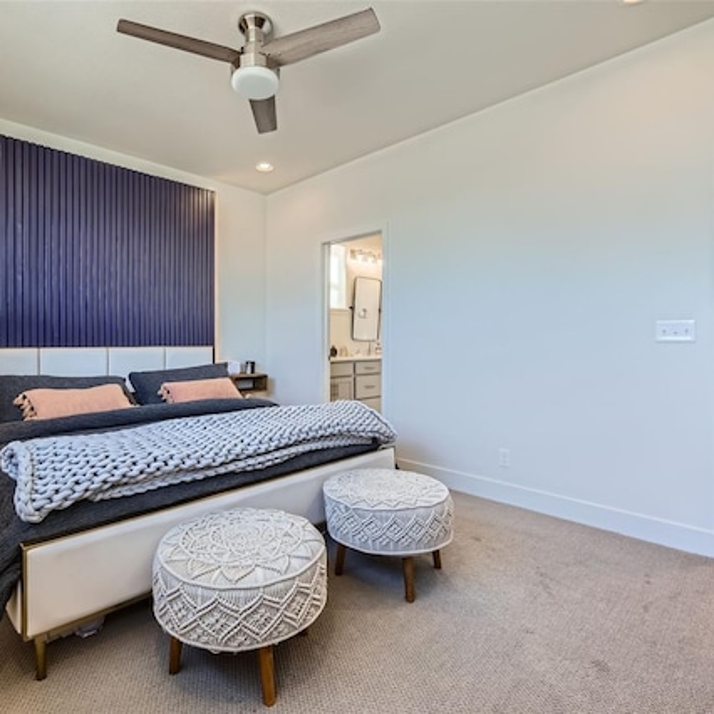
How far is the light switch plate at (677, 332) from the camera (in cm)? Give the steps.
Opposite edges: (655, 330), (695, 330)
Physical size: about 21.7 cm
Apparent size = 695 - 655 = 40 px
Focal length: about 450 px
Distance from the camera = focal length * physical size / apparent size = 450 * 21.7 / 40 = 244.1 cm
